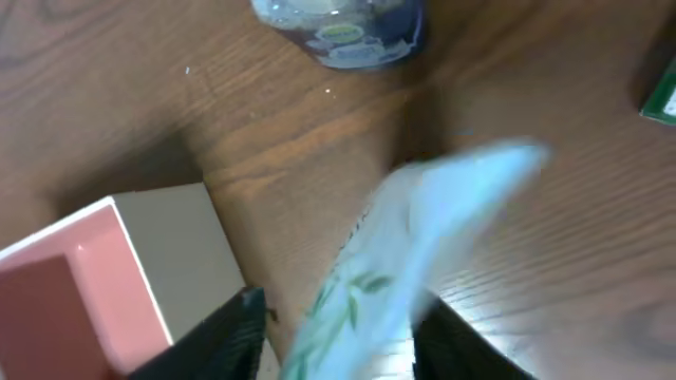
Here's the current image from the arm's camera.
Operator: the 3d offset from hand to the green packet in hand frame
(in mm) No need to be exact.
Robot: 179 to the right; 32 up; 119 forward
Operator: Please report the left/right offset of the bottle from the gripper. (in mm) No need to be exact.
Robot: 10 to the right
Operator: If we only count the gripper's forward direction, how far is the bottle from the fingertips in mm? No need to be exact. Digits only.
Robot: 112
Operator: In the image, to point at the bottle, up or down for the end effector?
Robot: up
